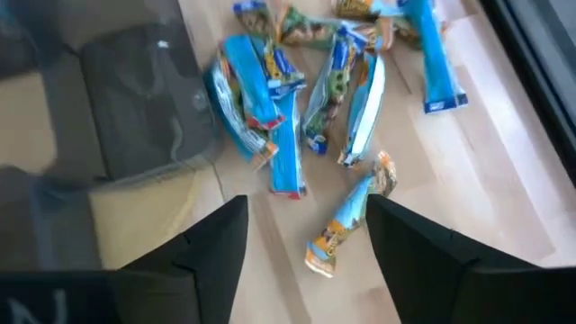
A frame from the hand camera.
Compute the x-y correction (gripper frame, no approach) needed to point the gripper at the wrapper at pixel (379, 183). 8.0 cm to the right, 6.6 cm down
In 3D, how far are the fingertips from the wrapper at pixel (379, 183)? around 19.5 cm
